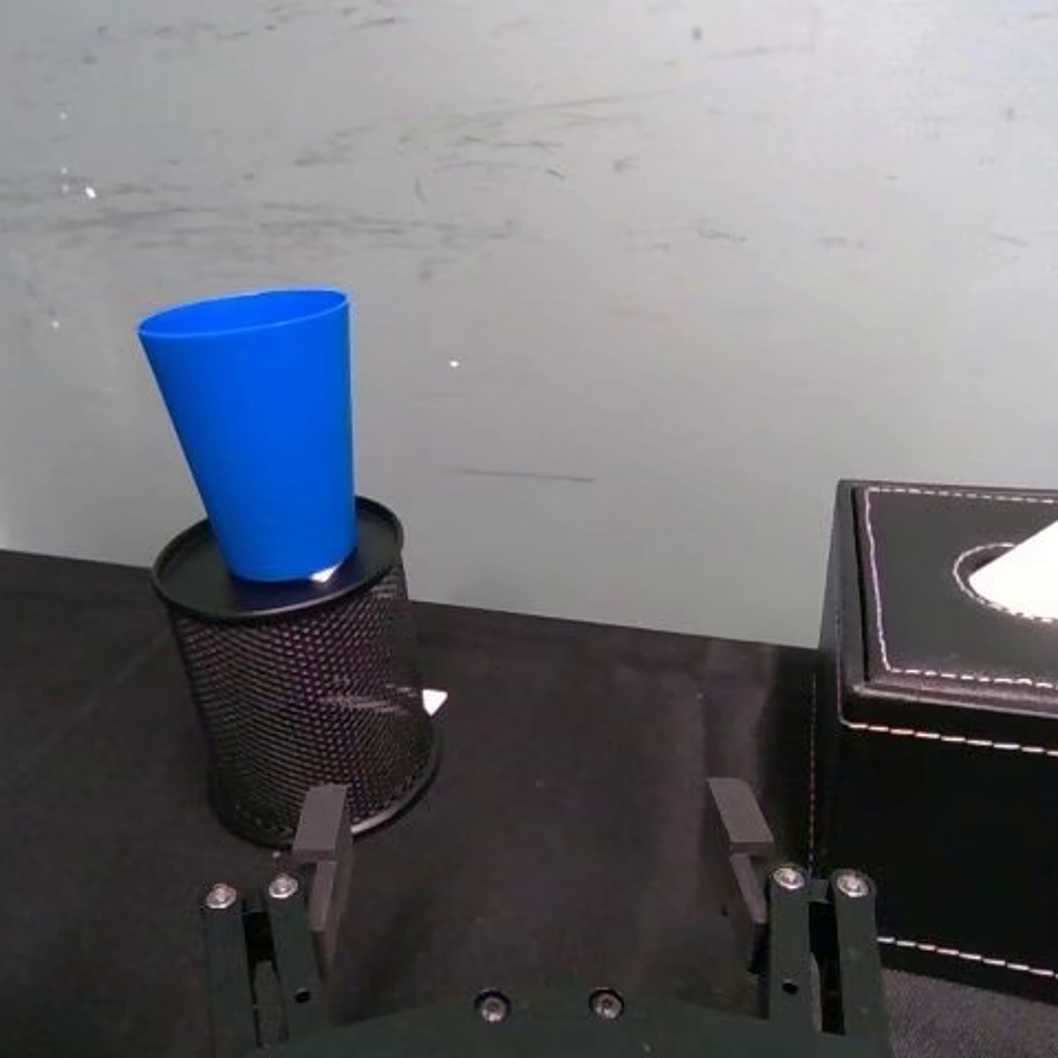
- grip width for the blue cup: 5 centimeters.
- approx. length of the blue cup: 10 centimeters.
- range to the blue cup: 24 centimeters.
